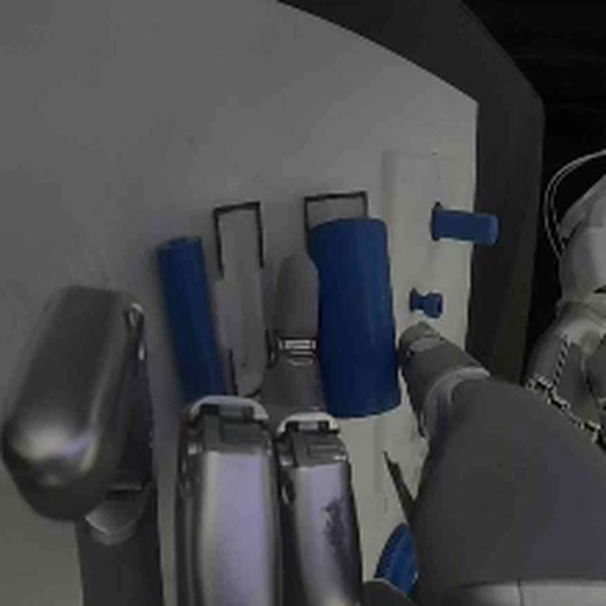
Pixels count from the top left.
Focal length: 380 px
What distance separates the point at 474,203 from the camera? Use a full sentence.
In this image, the depth of the point at 474,203 is roughly 31.5 cm.
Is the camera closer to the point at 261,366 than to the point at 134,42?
No.
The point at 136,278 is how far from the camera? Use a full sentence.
The depth at the point at 136,278 is 11.3 cm.
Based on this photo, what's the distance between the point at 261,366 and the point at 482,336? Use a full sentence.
The direct distance between the point at 261,366 and the point at 482,336 works out to 32.7 cm.
